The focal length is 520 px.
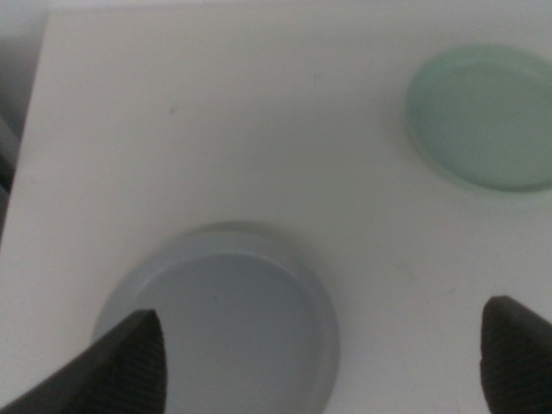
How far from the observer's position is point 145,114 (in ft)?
1.730

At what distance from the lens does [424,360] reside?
1.303ft

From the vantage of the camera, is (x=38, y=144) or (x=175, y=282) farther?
(x=38, y=144)

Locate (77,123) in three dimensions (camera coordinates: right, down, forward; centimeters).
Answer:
(-19.3, -8.1, 52.4)

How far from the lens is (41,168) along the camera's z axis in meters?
0.498

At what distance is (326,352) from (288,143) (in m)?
0.205

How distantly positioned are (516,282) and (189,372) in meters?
0.275

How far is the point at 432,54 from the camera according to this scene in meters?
0.567

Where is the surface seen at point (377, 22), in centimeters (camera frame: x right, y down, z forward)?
(11.7, -21.2, 59.3)

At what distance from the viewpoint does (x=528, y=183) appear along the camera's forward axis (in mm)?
482

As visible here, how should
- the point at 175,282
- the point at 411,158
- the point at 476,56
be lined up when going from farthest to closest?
1. the point at 476,56
2. the point at 411,158
3. the point at 175,282

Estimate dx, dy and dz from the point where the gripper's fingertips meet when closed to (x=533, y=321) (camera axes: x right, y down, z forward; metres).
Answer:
(0.038, -0.009, -0.020)

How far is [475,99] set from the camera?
540 mm

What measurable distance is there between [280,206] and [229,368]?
0.483 ft

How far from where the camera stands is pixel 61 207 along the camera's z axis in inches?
18.74

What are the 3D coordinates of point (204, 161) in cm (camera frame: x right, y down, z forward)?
(-6.7, -4.3, 49.6)

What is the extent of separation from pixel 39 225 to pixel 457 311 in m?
0.361

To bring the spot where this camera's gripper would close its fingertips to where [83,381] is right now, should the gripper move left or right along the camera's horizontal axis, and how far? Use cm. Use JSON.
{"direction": "left", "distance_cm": 4.3}

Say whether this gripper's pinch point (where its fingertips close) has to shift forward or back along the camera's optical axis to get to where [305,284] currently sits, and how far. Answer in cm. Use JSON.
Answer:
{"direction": "forward", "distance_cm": 31.3}

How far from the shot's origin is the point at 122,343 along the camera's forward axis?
0.326 ft

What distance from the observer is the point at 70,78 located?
555mm

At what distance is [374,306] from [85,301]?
23.3 cm

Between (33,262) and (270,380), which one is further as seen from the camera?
(33,262)

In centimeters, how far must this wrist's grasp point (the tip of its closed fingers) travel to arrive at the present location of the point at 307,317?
30.6

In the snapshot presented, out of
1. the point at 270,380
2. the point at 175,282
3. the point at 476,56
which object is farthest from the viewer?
the point at 476,56

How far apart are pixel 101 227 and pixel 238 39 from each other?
0.257m

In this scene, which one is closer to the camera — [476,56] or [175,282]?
[175,282]
